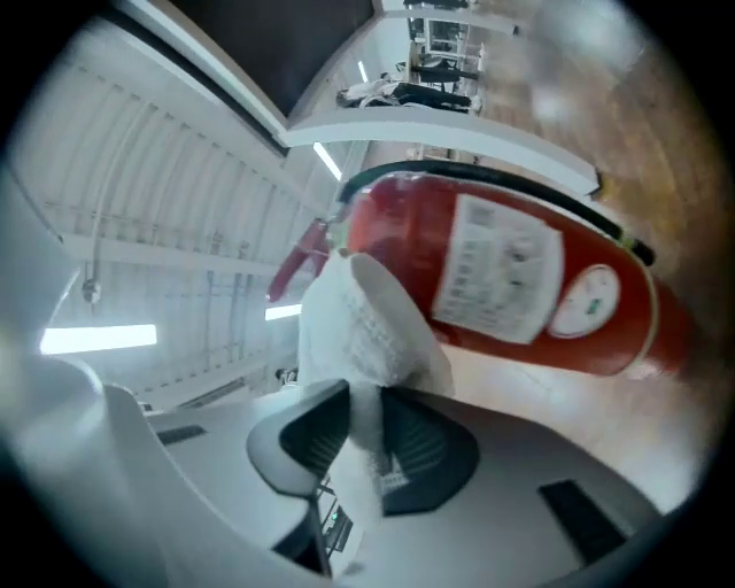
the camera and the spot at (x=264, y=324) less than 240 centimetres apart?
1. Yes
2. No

2.

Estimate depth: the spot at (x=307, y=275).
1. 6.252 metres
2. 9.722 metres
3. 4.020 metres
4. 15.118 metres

3.

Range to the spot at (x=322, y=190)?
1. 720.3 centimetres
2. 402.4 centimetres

2.

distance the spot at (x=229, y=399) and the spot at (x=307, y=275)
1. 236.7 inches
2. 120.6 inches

2.

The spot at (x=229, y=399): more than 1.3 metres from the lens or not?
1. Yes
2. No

1.

